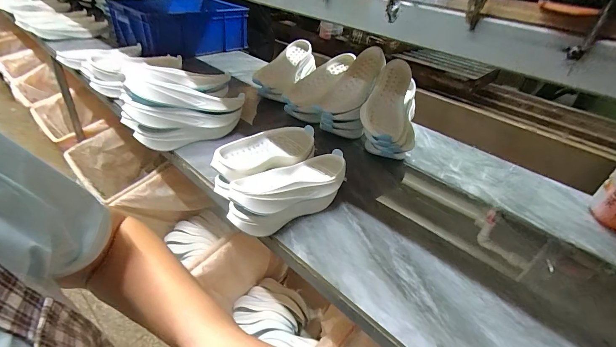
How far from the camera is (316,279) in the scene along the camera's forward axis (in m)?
0.494

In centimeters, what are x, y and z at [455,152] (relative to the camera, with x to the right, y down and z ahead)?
(39.8, -5.6, 83.8)

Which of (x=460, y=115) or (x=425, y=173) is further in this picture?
(x=460, y=115)

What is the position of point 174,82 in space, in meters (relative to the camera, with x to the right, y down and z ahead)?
(-0.301, -0.205, 0.703)

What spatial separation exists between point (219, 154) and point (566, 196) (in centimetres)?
77.0

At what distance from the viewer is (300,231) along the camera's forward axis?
1.831ft

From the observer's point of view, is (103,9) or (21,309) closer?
(21,309)

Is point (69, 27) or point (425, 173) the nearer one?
point (425, 173)

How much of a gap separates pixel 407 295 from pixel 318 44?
1.882 metres

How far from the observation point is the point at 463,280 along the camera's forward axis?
1.657 feet

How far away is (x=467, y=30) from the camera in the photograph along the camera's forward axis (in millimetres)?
219

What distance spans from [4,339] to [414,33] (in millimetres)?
319

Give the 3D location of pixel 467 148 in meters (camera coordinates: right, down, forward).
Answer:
(0.448, -0.072, 0.875)

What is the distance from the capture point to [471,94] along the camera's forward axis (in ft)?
5.163

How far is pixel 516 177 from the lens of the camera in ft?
2.470

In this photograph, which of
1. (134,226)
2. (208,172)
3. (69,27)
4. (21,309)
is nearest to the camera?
(21,309)

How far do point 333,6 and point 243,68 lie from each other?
1.025m

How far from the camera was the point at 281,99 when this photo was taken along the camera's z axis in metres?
0.936

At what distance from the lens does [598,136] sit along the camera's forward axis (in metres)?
1.367

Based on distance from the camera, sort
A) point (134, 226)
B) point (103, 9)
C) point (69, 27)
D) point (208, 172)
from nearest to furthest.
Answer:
1. point (134, 226)
2. point (208, 172)
3. point (69, 27)
4. point (103, 9)

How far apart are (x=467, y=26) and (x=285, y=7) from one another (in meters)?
0.187

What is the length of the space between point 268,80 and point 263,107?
8.5 centimetres

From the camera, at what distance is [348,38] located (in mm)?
1807
